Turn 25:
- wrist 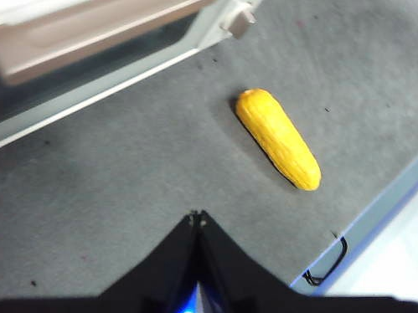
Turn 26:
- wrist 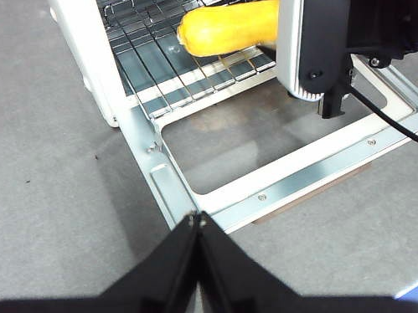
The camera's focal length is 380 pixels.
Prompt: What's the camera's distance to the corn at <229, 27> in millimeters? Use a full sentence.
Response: The range from the camera to the corn at <229, 27> is 317 millimetres.

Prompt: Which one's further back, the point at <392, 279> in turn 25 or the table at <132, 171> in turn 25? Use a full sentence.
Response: Of the point at <392, 279> in turn 25 and the table at <132, 171> in turn 25, the one with the larger depth is the point at <392, 279> in turn 25.

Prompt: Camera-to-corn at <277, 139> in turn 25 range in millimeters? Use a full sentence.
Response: The camera sees the corn at <277, 139> in turn 25 at a depth of 418 millimetres.

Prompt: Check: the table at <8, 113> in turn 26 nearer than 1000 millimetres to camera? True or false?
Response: True

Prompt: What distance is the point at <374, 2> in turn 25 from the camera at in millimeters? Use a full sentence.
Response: The distance between the lens and the point at <374, 2> in turn 25 is 616 millimetres.

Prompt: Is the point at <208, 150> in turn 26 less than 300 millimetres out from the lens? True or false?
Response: False

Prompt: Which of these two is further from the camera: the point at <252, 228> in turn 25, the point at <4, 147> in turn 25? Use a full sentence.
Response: Comparing how far the point at <252, 228> in turn 25 and the point at <4, 147> in turn 25 are from the camera, the farther is the point at <252, 228> in turn 25.

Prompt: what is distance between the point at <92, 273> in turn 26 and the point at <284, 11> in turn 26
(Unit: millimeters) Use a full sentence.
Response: The segment joining the point at <92, 273> in turn 26 and the point at <284, 11> in turn 26 has a length of 274 millimetres.

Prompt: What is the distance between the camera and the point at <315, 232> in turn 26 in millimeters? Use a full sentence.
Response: The z-distance from the camera to the point at <315, 232> in turn 26 is 362 millimetres.

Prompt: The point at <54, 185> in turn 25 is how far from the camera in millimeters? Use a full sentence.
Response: The point at <54, 185> in turn 25 sits 342 millimetres from the camera.

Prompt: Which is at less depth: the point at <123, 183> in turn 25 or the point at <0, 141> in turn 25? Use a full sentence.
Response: From the camera's viewpoint, the closer of the point at <123, 183> in turn 25 and the point at <0, 141> in turn 25 is the point at <0, 141> in turn 25.

